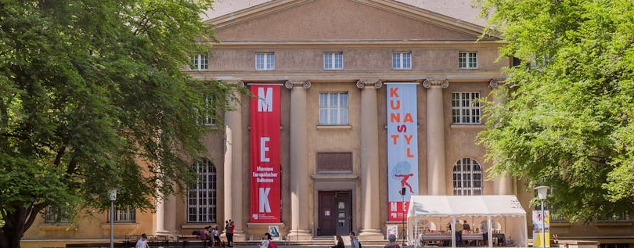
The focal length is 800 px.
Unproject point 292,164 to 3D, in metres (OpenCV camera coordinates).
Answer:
(-1.22, 2.02, 39.82)

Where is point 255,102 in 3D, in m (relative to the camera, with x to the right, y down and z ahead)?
(-3.04, -1.09, 39.90)

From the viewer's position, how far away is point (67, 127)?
22.5m

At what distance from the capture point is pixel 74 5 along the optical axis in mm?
22511

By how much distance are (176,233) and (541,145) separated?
63.5 ft

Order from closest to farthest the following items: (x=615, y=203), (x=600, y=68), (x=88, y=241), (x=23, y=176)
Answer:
(x=23, y=176) → (x=600, y=68) → (x=615, y=203) → (x=88, y=241)

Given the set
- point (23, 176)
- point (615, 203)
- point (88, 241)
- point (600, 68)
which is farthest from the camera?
point (88, 241)

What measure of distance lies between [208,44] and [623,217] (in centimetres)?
2284

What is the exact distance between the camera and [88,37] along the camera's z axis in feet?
77.5

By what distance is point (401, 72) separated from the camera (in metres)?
39.9

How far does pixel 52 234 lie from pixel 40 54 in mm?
21394

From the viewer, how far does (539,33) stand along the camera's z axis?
96.6 feet

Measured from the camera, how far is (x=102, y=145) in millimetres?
23013

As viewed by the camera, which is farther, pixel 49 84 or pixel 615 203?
pixel 615 203

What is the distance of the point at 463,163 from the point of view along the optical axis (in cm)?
4076

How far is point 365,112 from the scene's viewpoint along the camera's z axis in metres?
39.9

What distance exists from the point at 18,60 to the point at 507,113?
19.7 metres

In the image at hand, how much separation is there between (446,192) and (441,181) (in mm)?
1029

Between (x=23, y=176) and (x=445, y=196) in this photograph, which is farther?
(x=445, y=196)

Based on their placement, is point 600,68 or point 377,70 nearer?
point 600,68

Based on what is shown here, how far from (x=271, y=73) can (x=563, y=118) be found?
686 inches

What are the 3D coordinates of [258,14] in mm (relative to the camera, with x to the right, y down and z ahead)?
(-2882, -5423, 39820)

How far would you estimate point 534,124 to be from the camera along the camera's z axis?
29904 mm
